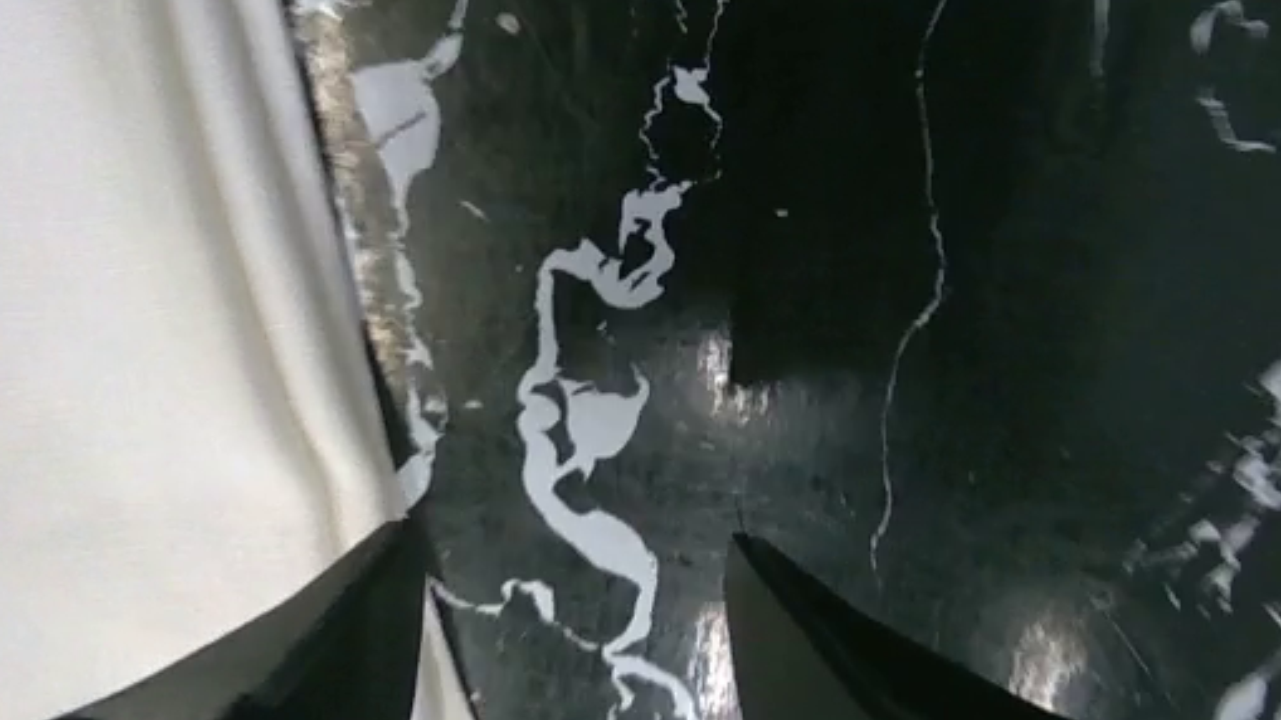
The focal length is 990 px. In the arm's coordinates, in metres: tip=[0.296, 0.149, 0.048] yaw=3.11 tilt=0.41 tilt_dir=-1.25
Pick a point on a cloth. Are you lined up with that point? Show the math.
Cloth: pixel (71, 426)
Where the gripper would land: (595, 446)
Error right in the image ≈ -0.097 m
Error up in the image ≈ 0.003 m
Image right, in the arm's axes = (cos(yaw), sin(yaw)) = (cos(3.11), sin(3.11)) = (-1.000, 0.032)
Image up, in the arm's axes = (-sin(yaw), cos(yaw)) = (-0.032, -1.000)
Move = error right × image right + error up × image up = -0.097 × (-1.000, 0.032) + 0.003 × (-0.032, -1.000) = (0.097, -0.006) m
Goal = tip + move = (0.296, 0.149) + (0.097, -0.006) = (0.393, 0.143) m
Distance to move = √(0.097² + (-0.006)²) = 0.097 m
Lined up (within 0.02 m)? 0.097 ≥ 0.02, so no
